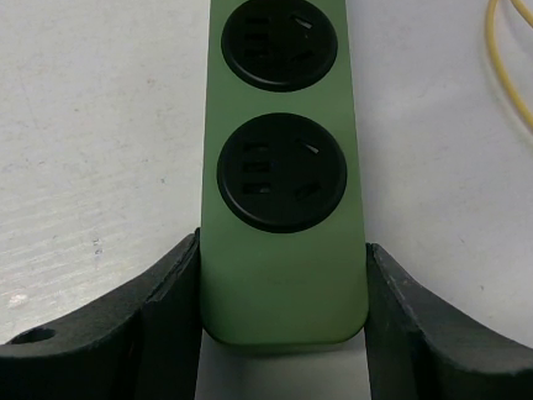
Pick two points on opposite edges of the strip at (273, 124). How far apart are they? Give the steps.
True size ≈ 4.4 cm
Edges: (205, 124), (354, 124)
Size in the image = 354 - 205 = 149 px
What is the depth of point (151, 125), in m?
0.171
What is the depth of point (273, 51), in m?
0.147
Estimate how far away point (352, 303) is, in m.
0.126
